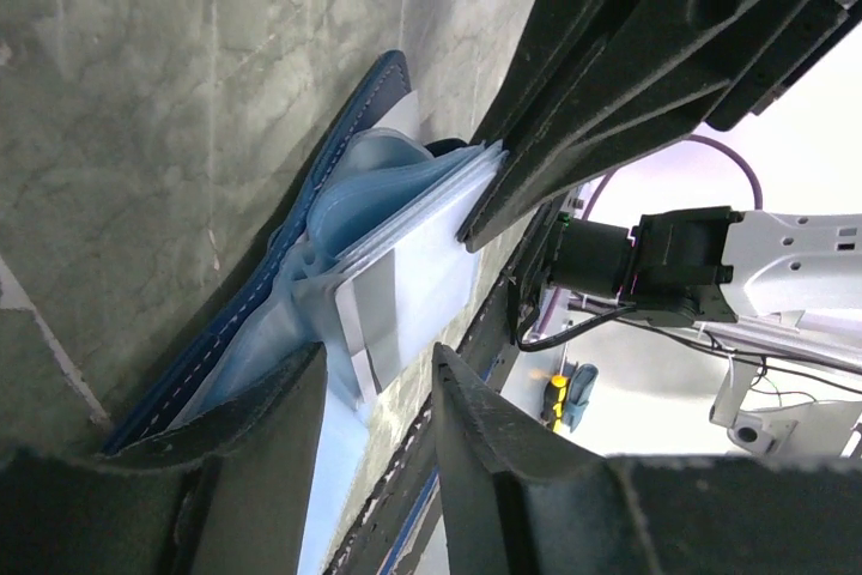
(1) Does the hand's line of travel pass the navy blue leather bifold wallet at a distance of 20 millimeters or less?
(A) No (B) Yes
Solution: (A) No
